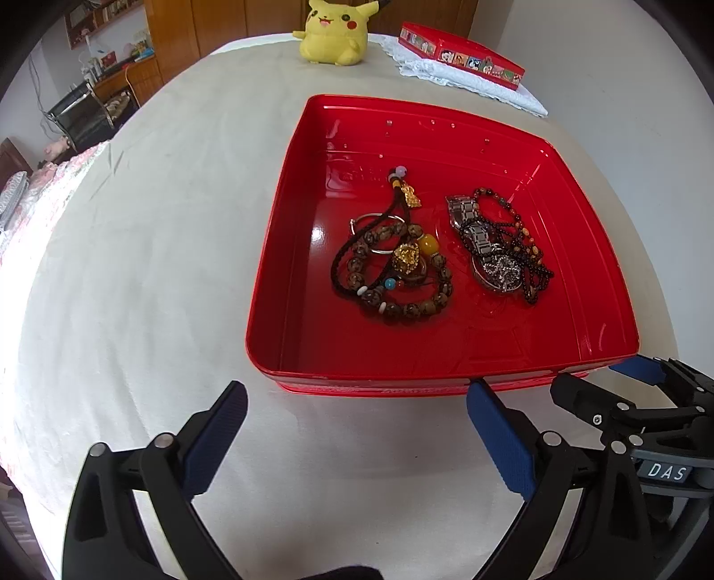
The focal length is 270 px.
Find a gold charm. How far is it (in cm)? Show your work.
Position in the image: (405, 256)
Endpoints: (405, 243), (405, 275)
Size in pixels = 275 − 243 = 32 px
Real size ≈ 2.3 cm
Depth = focal length × real size / size in pixels = 270 × 2.3 / 32 = 19.4 cm
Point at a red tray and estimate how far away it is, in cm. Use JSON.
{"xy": [311, 339], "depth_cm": 17.1}
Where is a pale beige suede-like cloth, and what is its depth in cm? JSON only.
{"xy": [134, 331], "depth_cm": 15.9}
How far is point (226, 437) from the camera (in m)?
0.084
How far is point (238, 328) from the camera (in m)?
0.169
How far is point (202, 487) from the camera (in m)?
0.060
